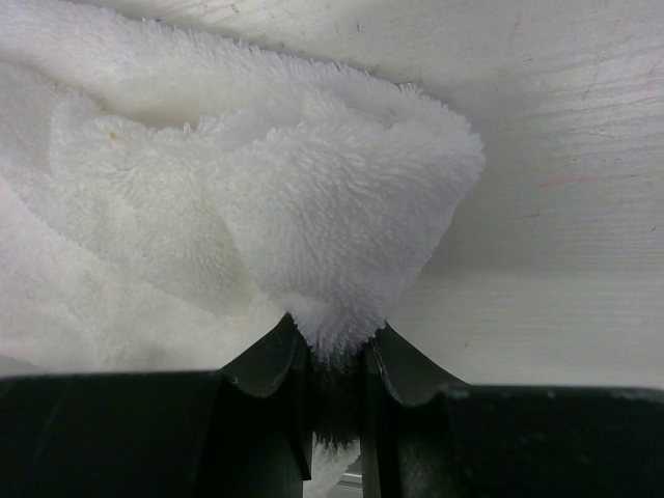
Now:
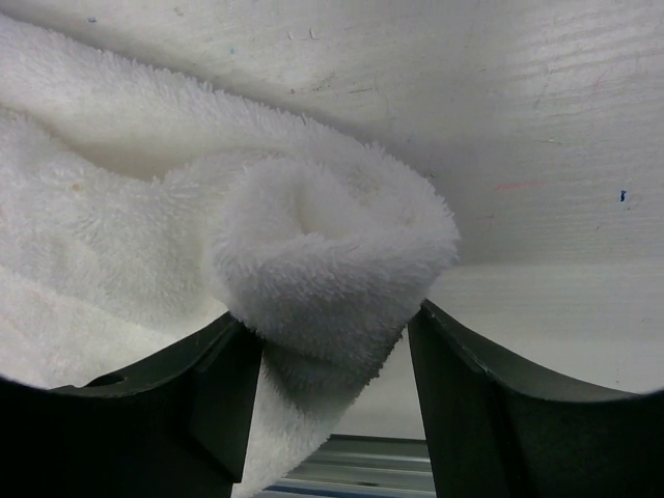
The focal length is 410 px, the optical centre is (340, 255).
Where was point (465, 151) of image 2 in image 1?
[509, 145]
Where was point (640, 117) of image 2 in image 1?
out of view
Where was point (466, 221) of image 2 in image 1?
[508, 220]
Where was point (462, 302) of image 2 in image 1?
[502, 310]
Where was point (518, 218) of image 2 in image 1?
[564, 217]
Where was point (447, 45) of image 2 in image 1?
[493, 34]
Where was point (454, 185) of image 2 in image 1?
[497, 181]
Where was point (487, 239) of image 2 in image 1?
[530, 240]
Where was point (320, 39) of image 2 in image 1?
[366, 32]
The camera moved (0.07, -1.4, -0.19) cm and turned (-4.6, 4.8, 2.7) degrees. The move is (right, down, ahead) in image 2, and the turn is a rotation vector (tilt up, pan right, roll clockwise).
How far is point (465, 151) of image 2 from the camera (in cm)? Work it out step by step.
Match in image 1: (509, 145)
Lens distortion: small
With the camera's turn undone = (509, 145) rotated by (4.6, -4.8, -2.7) degrees = (468, 106)
Shift in y = 106 - 151 = -45 px
Pixels from centre = 106 - 255 = -149 px
Depth = (focal length × move down - pixels from centre × move ahead) / shift = (410 × (-1.4) - (-149) × (-0.19)) / (-45) = (-574 - 28.31) / (-45) = -602.31 / (-45) = 13.4 cm
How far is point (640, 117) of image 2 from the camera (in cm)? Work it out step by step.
Match in image 1: out of view, so can't triangulate
Depth ≈ 11.4 cm
